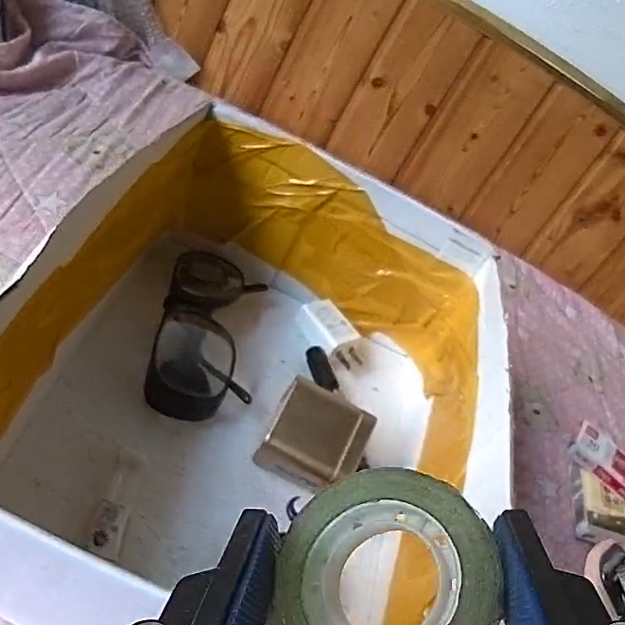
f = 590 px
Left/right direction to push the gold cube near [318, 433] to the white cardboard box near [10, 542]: left.
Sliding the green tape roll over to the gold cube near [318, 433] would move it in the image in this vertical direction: up.
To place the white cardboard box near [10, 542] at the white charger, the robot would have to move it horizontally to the right in the image.
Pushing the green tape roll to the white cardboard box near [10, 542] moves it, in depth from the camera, closer
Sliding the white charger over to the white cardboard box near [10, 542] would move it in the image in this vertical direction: down.
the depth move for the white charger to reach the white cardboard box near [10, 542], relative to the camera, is closer
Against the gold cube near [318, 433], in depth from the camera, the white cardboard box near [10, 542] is closer.
